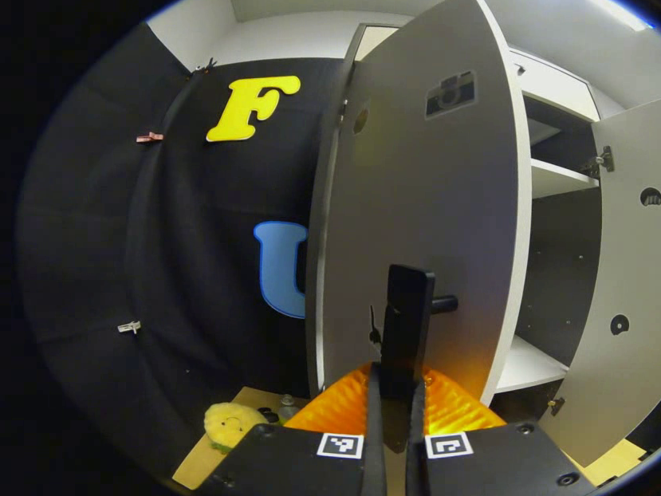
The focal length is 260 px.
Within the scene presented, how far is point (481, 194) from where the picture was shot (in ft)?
0.34

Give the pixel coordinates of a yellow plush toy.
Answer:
(230,423)

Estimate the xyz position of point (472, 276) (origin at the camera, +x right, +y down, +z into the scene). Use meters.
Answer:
(0.065, 0.015, 0.106)

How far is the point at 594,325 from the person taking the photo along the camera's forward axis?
25.2 centimetres

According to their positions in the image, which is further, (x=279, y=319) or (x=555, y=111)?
(x=279, y=319)

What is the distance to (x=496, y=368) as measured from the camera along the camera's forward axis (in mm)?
88

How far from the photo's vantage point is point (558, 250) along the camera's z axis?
16.36 inches

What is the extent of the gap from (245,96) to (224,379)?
3.711 ft

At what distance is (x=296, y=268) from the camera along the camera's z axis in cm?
75.9

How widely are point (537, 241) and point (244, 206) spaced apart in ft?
2.73

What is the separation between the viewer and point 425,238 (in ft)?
0.47

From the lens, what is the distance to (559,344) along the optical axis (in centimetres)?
35.5

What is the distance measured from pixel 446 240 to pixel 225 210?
0.74m

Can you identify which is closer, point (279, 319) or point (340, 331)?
point (340, 331)

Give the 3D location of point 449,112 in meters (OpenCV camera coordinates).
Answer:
(0.065, -0.095, 0.124)

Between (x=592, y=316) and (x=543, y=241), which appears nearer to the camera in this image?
(x=592, y=316)

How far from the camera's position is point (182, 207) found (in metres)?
0.74

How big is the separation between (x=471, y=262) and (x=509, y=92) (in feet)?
0.33
